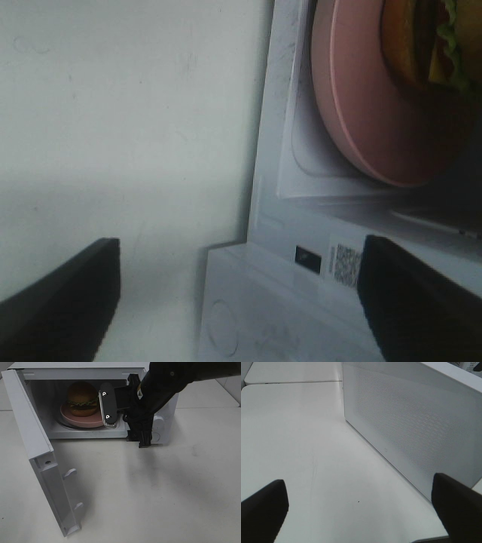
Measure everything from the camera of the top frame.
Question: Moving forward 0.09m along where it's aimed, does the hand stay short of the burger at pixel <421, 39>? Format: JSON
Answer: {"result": true}

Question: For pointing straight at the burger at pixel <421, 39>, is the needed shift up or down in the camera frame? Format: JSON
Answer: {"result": "up"}

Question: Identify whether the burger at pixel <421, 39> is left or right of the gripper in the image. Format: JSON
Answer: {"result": "right"}

